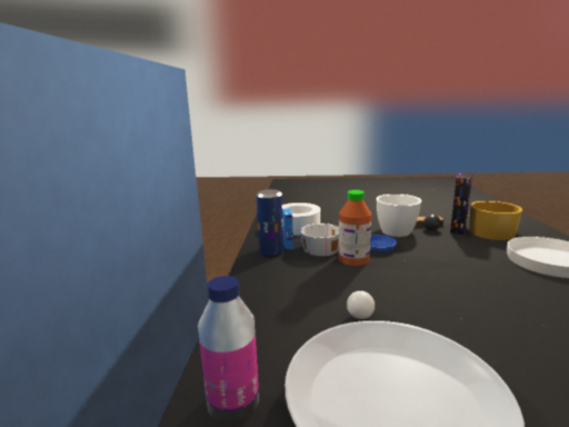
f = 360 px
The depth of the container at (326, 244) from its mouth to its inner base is 40 mm.
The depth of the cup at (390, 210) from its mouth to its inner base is 78 mm.
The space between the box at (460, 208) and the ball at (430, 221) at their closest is 21 mm.
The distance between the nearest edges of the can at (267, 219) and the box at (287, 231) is 8 mm.
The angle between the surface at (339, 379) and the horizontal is 0°.
